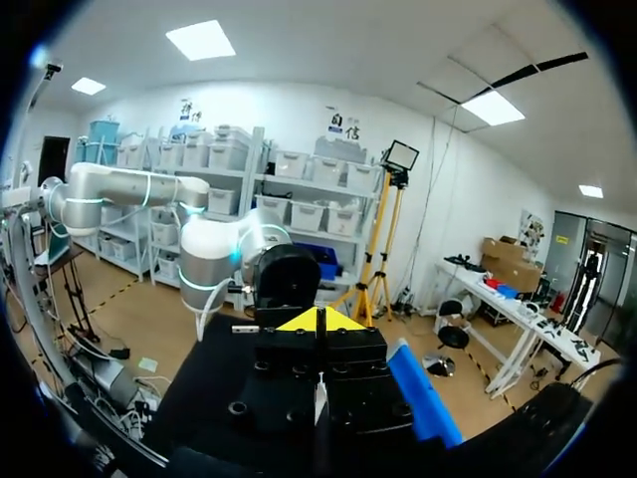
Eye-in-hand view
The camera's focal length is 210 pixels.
Guess how far pixel (413,231) is from the lens. Somewhere near 8.1 feet.
What's farther from the viewpoint: pixel (144,274) or pixel (148,214)? Pixel (144,274) sits farther back.
Measure the straight-line distance from pixel (413,231) to pixel (347,133). Around 4.7 feet, point to point.
